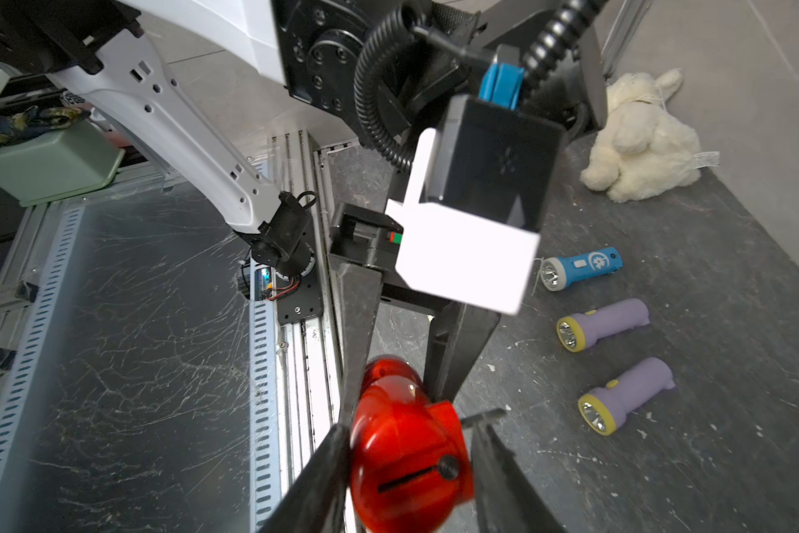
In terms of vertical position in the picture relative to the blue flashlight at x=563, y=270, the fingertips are further down.
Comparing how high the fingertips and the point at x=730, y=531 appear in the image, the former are higher.
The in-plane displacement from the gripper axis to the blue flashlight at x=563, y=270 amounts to 0.21 metres right and 0.12 metres down.
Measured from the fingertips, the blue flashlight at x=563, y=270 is 0.41 metres away.
